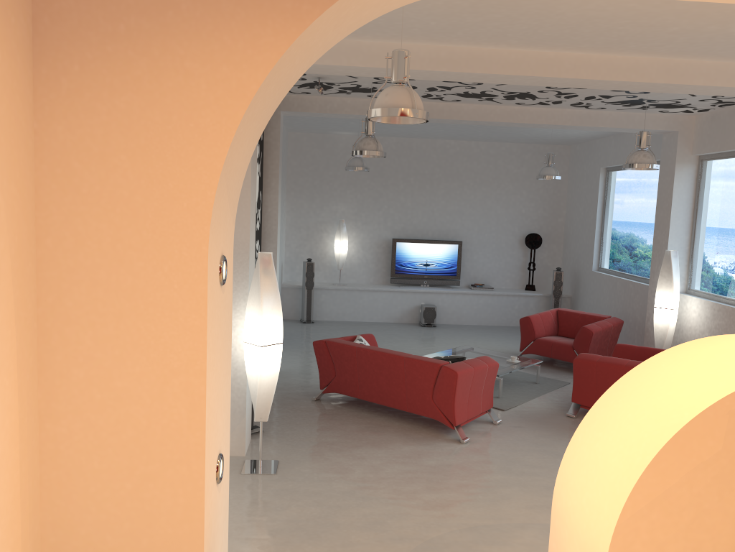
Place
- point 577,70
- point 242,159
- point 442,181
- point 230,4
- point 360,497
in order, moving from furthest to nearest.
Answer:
point 442,181 → point 577,70 → point 360,497 → point 242,159 → point 230,4

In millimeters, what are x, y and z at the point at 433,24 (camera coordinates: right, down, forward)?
(473, -1811, 4582)

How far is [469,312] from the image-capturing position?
1211 cm

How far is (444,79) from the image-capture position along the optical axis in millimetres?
5540

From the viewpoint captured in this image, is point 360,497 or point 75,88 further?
point 360,497

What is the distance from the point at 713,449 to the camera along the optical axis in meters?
2.07

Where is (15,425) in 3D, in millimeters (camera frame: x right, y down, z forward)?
(-987, 420, 1785)

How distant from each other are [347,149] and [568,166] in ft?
14.3

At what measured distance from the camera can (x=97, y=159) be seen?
185 centimetres

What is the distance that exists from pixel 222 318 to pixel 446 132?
9.51 metres

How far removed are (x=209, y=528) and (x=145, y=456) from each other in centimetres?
35

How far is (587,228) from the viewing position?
11.5 metres

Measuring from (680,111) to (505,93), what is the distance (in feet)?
8.02

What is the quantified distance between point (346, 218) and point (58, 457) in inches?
416

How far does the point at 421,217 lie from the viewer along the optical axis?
12450 millimetres

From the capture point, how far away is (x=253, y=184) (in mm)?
5414

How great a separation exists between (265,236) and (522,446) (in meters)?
4.03

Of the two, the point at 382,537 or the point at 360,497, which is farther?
the point at 360,497

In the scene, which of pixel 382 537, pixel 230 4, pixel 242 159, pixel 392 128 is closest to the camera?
pixel 230 4

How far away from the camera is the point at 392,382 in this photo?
20.9 feet

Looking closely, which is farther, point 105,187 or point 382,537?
point 382,537

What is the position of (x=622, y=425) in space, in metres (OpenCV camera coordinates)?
(0.92, 0.54, 2.30)

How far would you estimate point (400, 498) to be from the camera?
4811 mm
